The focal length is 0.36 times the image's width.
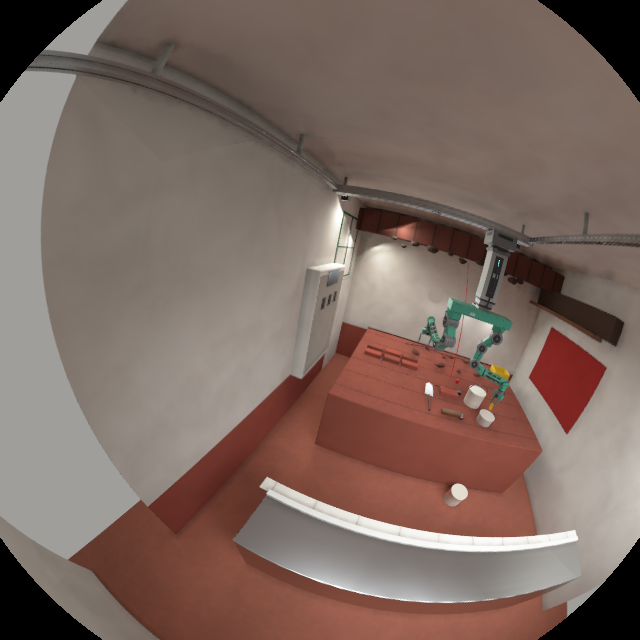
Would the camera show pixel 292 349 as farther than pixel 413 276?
No

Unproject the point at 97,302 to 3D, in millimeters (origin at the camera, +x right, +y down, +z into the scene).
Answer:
(-709, -56, 500)

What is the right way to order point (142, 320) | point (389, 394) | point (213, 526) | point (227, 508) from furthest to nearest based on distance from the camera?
point (389, 394)
point (227, 508)
point (213, 526)
point (142, 320)

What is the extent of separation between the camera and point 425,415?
1821 mm

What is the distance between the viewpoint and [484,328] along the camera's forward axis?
3122 mm

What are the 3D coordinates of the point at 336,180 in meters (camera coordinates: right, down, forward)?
(0.159, -1.341, 1.962)

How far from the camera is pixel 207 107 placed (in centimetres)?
47.5

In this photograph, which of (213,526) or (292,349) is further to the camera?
(292,349)

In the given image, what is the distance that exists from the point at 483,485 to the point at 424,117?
10.123 ft

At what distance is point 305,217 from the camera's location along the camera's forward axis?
166.3 centimetres

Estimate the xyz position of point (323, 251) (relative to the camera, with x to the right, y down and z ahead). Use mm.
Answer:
(34, -674, 2226)

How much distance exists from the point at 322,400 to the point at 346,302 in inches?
66.91

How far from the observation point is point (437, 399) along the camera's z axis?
2.066 meters

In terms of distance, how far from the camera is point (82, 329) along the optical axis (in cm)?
46.0

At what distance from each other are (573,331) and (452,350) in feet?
6.720

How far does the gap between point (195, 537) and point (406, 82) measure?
107.41 inches

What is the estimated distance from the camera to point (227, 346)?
126.1 cm

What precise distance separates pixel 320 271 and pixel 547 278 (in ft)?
10.682

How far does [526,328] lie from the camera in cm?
280.3

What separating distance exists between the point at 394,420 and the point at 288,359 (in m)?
1.129

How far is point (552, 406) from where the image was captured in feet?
5.696

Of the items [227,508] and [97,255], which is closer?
[97,255]

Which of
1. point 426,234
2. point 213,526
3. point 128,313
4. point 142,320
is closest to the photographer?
point 128,313
